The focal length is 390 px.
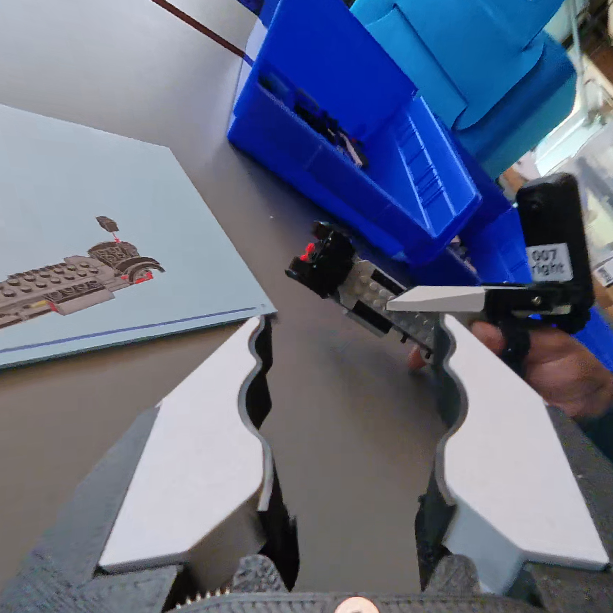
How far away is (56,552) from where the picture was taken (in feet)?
0.21

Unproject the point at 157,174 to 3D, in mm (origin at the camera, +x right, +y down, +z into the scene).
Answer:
(-81, -71, 250)

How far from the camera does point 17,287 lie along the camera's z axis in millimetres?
155

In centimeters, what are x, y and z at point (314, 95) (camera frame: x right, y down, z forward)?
(1.9, -26.8, 56.1)

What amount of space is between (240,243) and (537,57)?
52.7cm

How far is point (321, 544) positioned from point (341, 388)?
0.09m

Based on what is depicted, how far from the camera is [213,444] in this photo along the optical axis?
0.266 ft

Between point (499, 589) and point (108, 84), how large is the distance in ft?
1.06

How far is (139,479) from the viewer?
75 mm

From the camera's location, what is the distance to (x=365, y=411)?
0.767 feet

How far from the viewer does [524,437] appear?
7.4cm

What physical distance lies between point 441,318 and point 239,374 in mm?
69

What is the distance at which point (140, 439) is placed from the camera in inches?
3.35

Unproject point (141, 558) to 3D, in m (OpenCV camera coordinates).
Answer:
(-0.025, 0.040, 0.060)

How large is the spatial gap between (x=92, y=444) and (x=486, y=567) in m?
0.13

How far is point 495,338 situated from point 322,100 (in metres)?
0.44

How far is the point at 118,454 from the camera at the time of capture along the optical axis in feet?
0.27

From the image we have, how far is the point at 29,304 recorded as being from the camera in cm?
15.4
